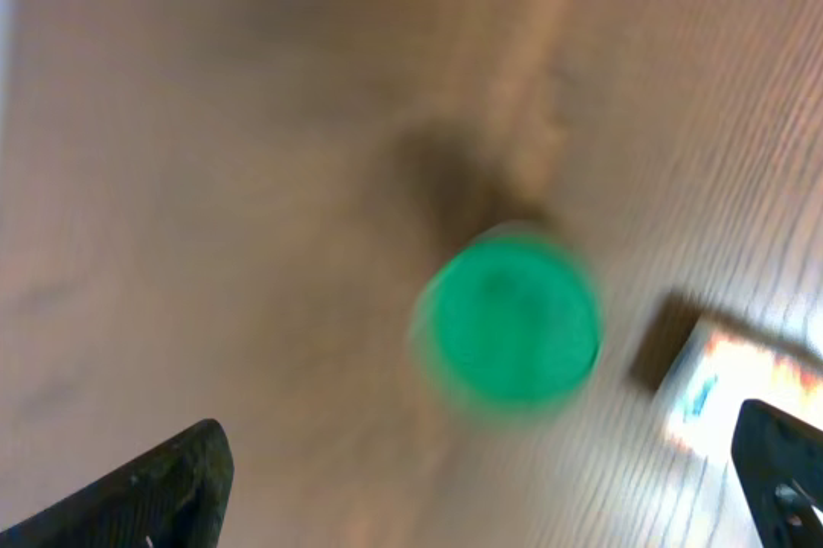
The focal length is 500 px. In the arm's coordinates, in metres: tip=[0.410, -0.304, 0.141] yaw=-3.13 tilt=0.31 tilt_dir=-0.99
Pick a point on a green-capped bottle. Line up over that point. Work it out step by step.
Green-capped bottle: pixel (508, 317)
Where the gripper would land: (509, 334)
Offset right in the image ≈ -0.001 m
Offset up in the image ≈ 0.006 m
Image right, in the arm's axes = (cos(yaw), sin(yaw)) = (cos(-3.13), sin(-3.13)) = (-1.000, -0.012)
Image up, in the arm's axes = (-sin(yaw), cos(yaw)) = (0.012, -1.000)
Move = offset right × image right + offset up × image up = -0.001 × (-1.000, -0.012) + 0.006 × (0.012, -1.000) = (0.001, -0.006) m
New position = tip + move = (0.410, -0.304) + (0.001, -0.006) = (0.411, -0.310) m
Distance to move = √(0.001² + (-0.006)²) = 0.006 m
Lined up already (within 0.02 m)? 0.006 < 0.02, so yes
